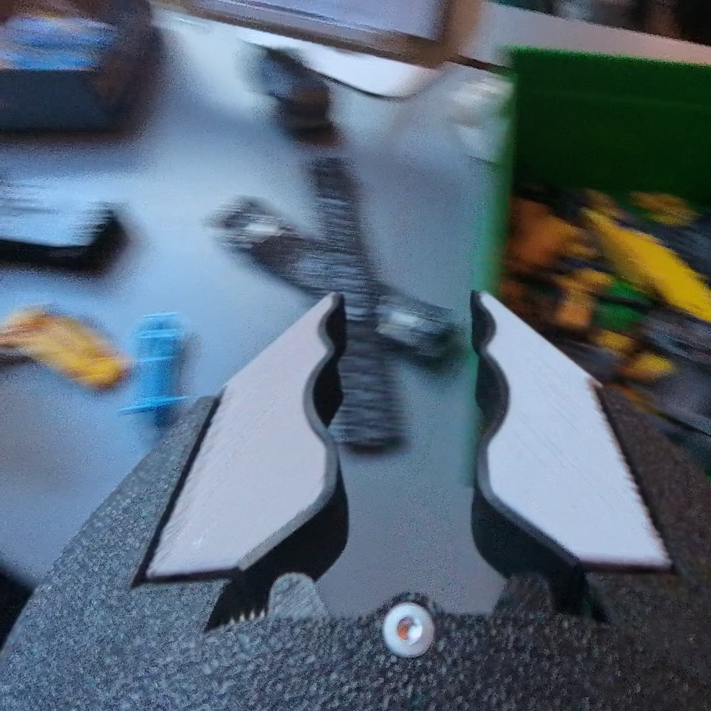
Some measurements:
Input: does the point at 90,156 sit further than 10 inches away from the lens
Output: Yes
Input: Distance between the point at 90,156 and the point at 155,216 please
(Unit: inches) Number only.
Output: 4.5
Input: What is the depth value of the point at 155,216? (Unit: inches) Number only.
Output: 15.3
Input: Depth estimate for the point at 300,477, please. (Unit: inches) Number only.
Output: 3.0
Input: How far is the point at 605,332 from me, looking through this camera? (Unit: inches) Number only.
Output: 10.4
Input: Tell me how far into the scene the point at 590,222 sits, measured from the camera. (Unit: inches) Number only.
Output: 12.4
